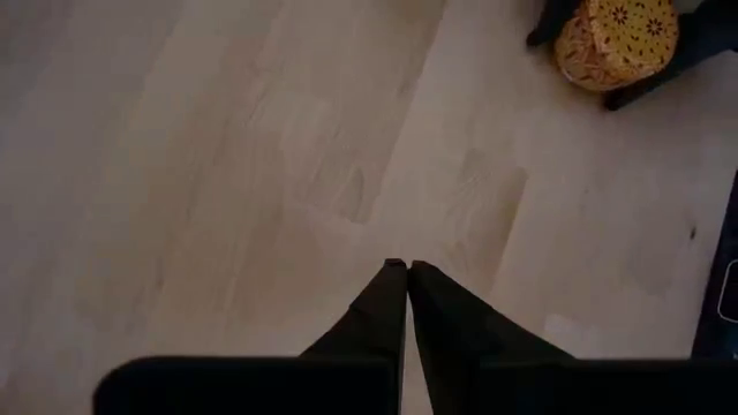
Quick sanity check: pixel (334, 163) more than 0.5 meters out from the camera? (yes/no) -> No.
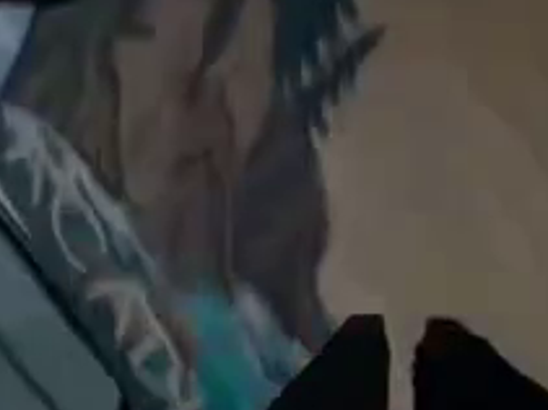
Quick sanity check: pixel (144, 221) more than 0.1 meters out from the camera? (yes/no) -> Yes.
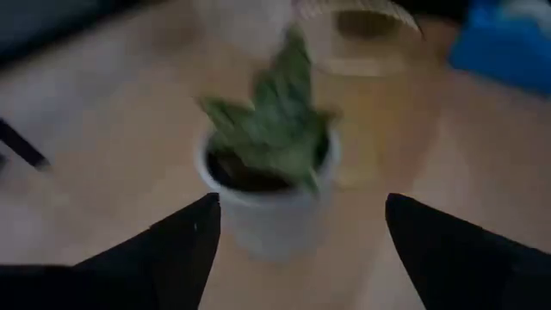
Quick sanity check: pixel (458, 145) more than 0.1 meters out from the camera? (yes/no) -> Yes.
